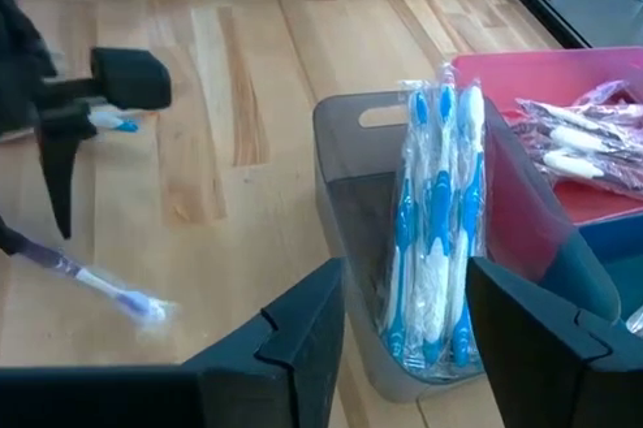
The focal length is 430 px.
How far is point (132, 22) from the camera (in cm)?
42.5
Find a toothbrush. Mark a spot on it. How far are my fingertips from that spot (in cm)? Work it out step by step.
Where the fingertips would meet: pixel (417, 280), depth ~ 10.9 cm
Toothbrush: pixel (436, 260), depth ~ 25.4 cm
Ahead = object depth - fingertip depth = 25.4 - 10.9 = 14.5 cm
Right of the fingertips ~ 2.6 cm
Down from the fingertips ~ 1.3 cm
Distance = sqrt(ahead**2 + right**2 + down**2) = sqrt(14.5**2 + 2.6**2 + 1.3**2) = 14.8 cm
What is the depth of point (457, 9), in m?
0.56
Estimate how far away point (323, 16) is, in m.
0.49
